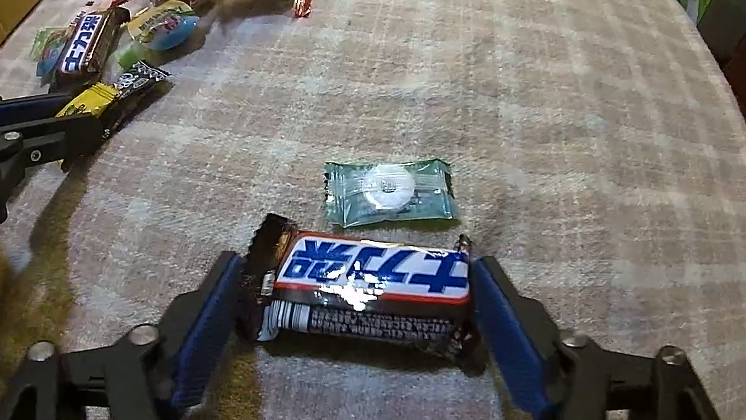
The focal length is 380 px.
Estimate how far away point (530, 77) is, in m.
0.177
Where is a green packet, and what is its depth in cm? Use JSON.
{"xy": [404, 191], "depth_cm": 13.0}
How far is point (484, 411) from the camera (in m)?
0.092
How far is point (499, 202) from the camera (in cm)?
13.5
